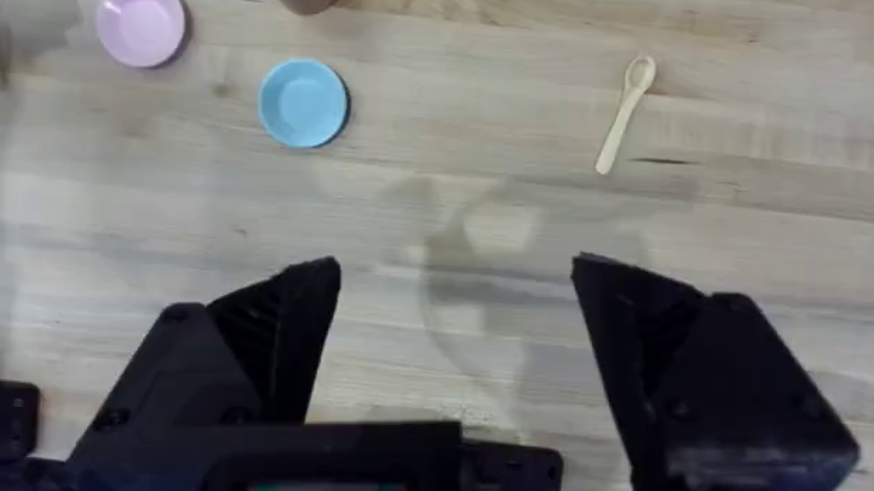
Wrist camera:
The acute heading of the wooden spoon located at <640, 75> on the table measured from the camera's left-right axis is 65 deg.
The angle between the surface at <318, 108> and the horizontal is 6 deg.
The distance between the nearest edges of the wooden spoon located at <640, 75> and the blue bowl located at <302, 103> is 22.6 cm.
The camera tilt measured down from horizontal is 85 deg.
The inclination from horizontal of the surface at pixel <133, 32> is 2 deg.
